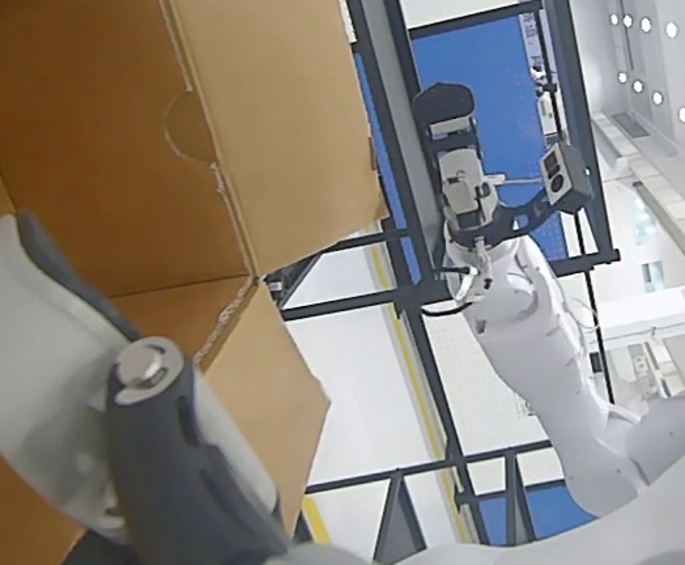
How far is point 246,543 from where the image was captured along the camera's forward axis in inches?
3.22

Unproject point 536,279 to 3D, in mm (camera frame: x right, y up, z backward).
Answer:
(219, 0, -704)

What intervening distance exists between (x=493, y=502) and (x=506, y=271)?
3.478 m

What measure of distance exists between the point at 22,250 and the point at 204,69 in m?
0.356

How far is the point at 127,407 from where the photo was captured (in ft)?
0.304

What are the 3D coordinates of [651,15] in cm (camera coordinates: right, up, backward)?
(352.8, 309.8, -643.1)

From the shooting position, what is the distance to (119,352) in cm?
10.2

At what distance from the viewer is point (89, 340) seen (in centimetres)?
10.4

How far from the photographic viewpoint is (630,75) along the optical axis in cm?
675.5

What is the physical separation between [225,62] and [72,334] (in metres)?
0.371

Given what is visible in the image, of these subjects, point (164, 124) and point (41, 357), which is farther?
point (164, 124)

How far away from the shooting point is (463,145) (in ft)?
1.931

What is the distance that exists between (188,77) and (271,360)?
0.649ft

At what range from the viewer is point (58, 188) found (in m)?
0.479

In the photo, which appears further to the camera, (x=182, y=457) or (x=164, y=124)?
(x=164, y=124)

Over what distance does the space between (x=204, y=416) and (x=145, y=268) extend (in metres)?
0.420

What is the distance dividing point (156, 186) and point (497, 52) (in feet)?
9.172

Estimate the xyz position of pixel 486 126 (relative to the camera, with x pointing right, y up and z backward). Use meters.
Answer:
(0.716, 0.790, -3.095)

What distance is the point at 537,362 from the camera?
2.398ft

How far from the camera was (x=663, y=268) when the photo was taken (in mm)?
6310
